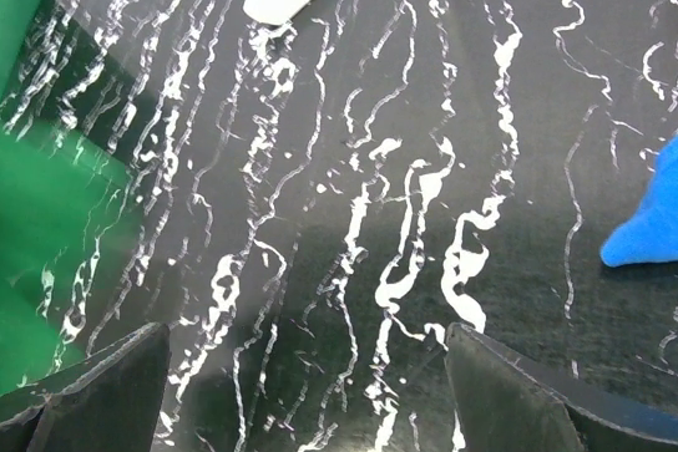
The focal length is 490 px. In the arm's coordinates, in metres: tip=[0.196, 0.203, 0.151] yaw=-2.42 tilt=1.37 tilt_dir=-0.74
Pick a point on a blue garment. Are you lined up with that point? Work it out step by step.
Blue garment: pixel (662, 232)
Where the gripper would land if it went straight down: (432, 415)
Offset right in the image ≈ 0.120 m
Offset up in the image ≈ 0.065 m
Image right, in the arm's axes = (cos(yaw), sin(yaw)) = (cos(-2.42), sin(-2.42)) = (-0.751, -0.661)
Image up, in the arm's axes = (-sin(yaw), cos(yaw)) = (0.661, -0.751)
Move = offset right × image right + offset up × image up = 0.120 × (-0.751, -0.661) + 0.065 × (0.661, -0.751) = (-0.047, -0.128) m
Goal = tip + move = (0.196, 0.203) + (-0.047, -0.128) = (0.149, 0.075) m
Length of the move = √((-0.047)² + (-0.128)²) = 0.136 m
Lined up (within 0.02 m)? 0.136 ≥ 0.02, so no
